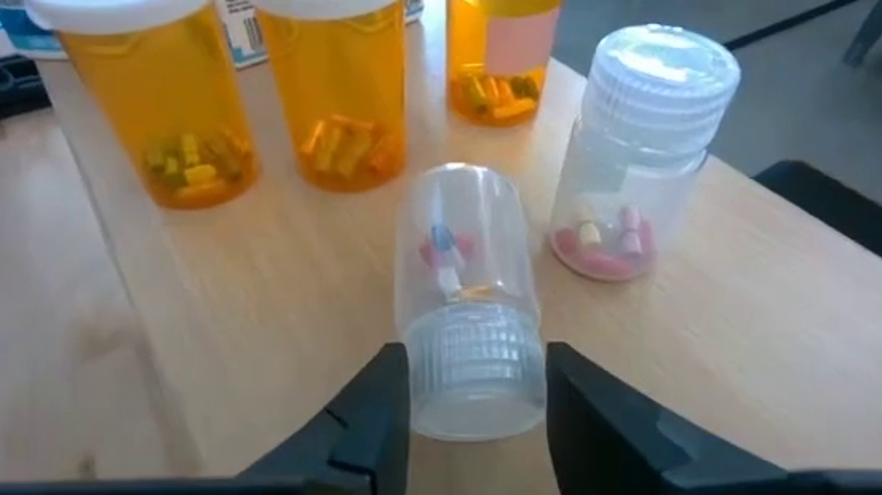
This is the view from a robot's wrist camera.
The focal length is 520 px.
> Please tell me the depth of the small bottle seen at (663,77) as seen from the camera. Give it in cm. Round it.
approx. 11 centimeters
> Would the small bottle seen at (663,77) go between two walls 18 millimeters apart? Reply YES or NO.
NO
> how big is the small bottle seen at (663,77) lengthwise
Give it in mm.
approx. 66 millimeters
